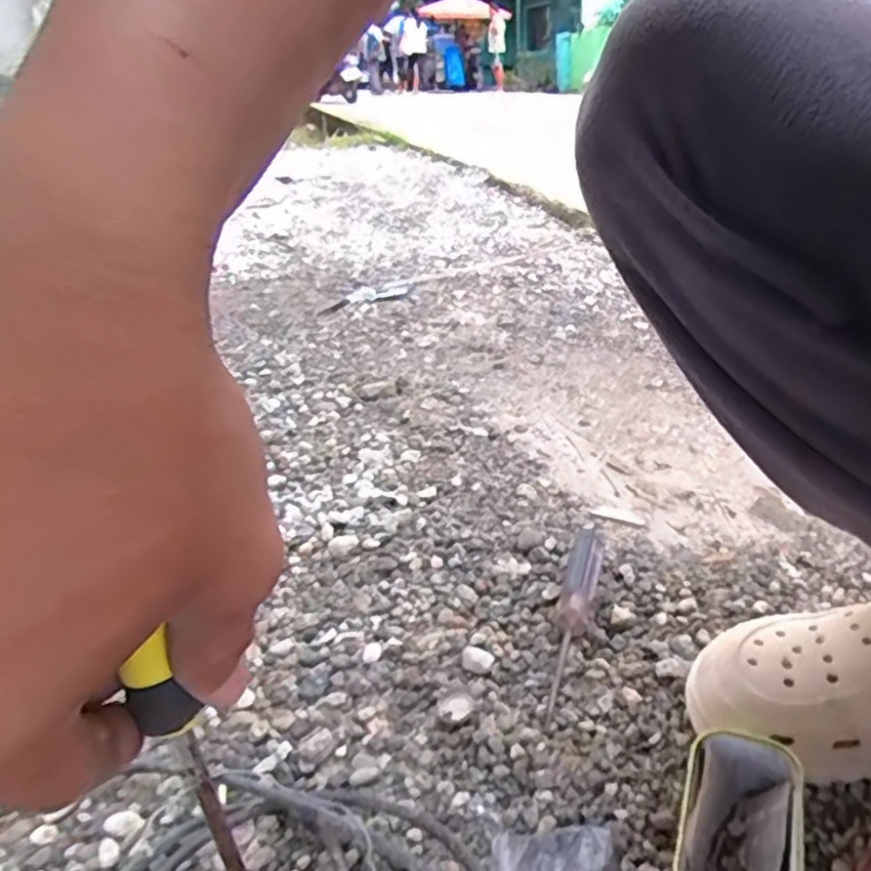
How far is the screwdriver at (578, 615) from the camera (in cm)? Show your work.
Edge pixels: (594, 527), (546, 729)
Physical size across the view ≈ 16.8 cm
Apparent size = sqrt((594 - 546)^2 + (729 - 527)^2) = 208 px
Focal length ≈ 700 px
Distance from the camera = focal length * physical size / apparent size = 700 * 16.8 / 208 = 56.5 cm
